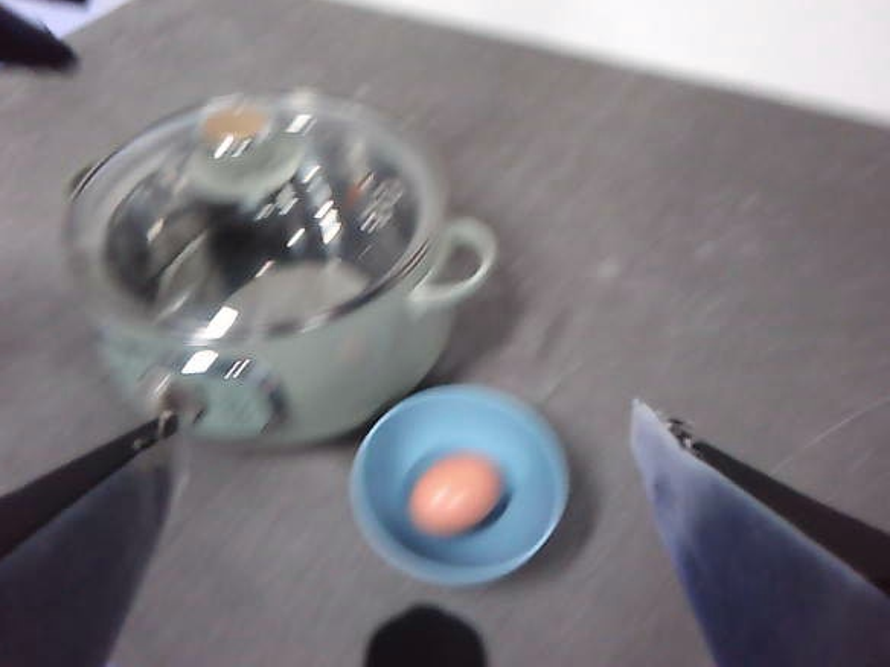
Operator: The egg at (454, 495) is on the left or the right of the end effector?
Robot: Right.
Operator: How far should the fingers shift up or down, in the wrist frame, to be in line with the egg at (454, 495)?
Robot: Down: 0.181 meters.
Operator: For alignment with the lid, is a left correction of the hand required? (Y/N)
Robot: Y.
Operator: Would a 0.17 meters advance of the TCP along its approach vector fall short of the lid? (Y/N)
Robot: Y.
